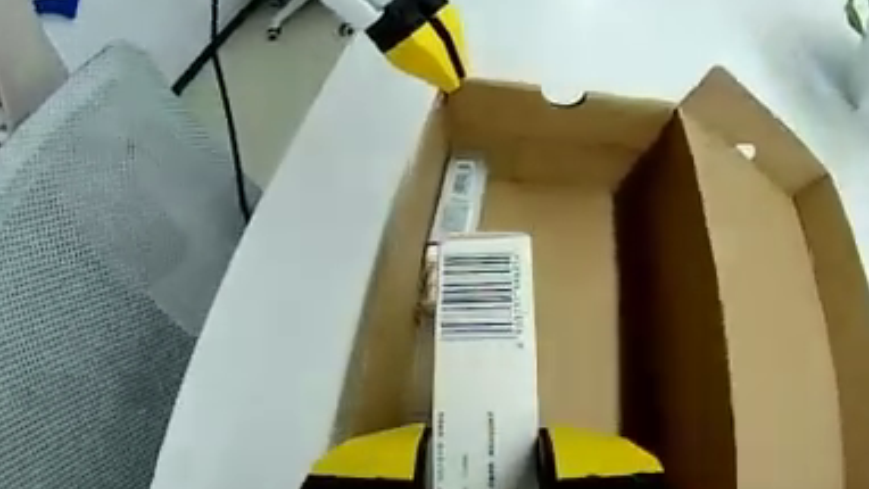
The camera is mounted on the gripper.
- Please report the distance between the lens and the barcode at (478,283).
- Somewhere near 13.7 centimetres.
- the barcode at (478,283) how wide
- Probably around 2.2 centimetres.
